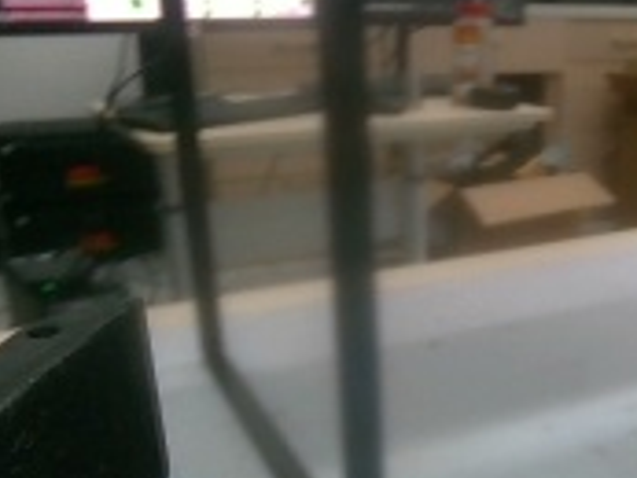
What's the distance to the spot at 263,211 from the camera position? No need to be exact.
From where the picture was taken, the spot at 263,211 is about 187 centimeters away.
Depth to the spot at 196,93, please. No need to be exact.
The camera is separated from the spot at 196,93 by 38 centimeters.
From where this photo was taken, how far away is the spot at 590,259? No need to be exact.
In this image, the depth of the spot at 590,259 is roughly 54 centimeters.
Given the spot at 42,152 and the spot at 631,351, return the one closer to the camera.
Between the spot at 42,152 and the spot at 631,351, the one more in the foreground is the spot at 631,351.
From where this photo was taken, how far away is the spot at 266,218? No need to be exact.
From the viewpoint of this photo, the spot at 266,218 is 189 centimeters away.
quick q: the spot at 211,23 under 90 centimeters from the cam?
No.
Roughly how far is the spot at 631,351 from the spot at 42,152 in the actual scene? No need to be exact.
The vector from the spot at 631,351 to the spot at 42,152 has a length of 256 centimeters.
Roughly how far is the spot at 590,259 from the spot at 263,211 in the actual scene? No need to be exact.
The distance of the spot at 590,259 from the spot at 263,211 is about 137 centimeters.
